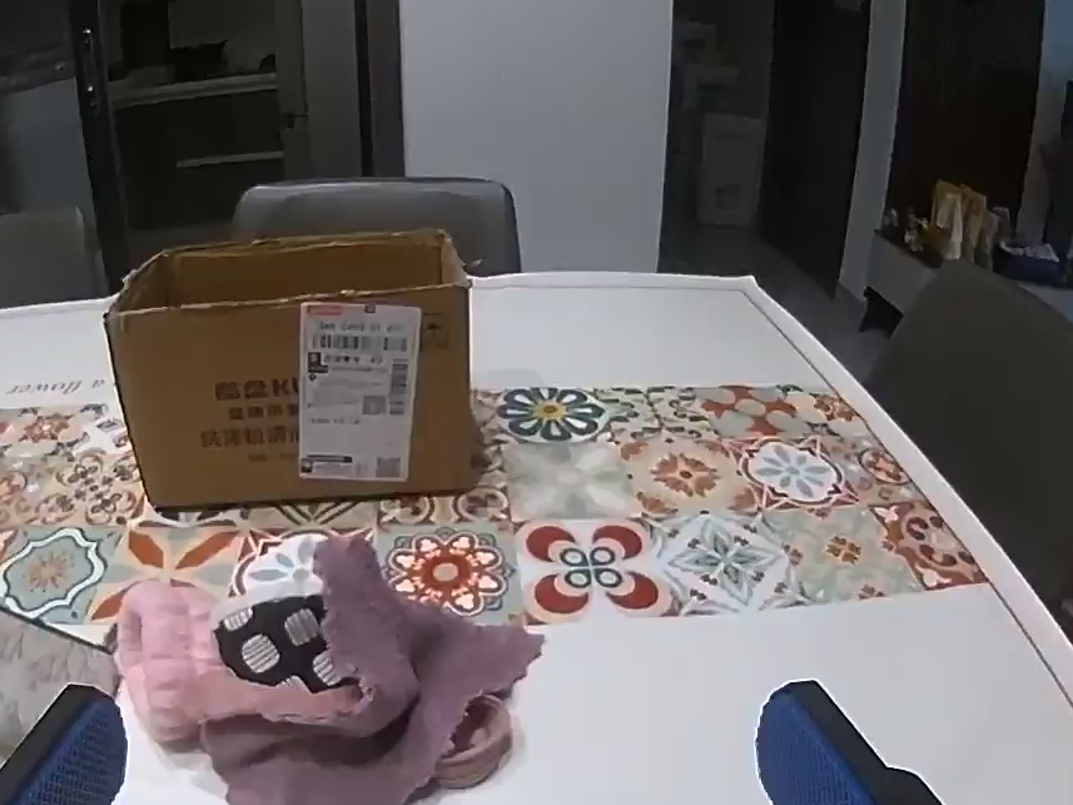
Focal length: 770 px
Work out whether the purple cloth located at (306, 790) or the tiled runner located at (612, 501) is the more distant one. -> the tiled runner
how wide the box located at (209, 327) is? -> 22.6 centimetres
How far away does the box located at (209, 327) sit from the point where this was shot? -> 45.1 centimetres
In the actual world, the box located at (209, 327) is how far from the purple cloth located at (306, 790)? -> 27.5 centimetres
